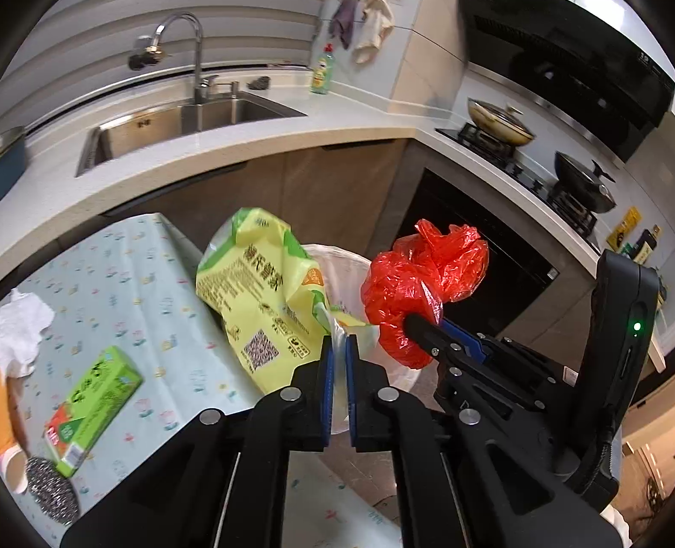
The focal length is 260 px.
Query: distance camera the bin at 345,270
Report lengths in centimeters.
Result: Somewhere near 41.0 cm.
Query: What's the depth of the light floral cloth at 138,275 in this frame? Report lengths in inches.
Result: About 10.5 in.
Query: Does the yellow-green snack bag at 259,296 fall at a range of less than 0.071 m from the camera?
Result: No.
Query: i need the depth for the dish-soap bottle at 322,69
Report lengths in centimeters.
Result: Depth: 77.9 cm.
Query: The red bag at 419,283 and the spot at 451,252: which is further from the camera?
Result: The more distant is the spot at 451,252.
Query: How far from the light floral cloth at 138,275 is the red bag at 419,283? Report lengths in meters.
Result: About 0.325 m apart.
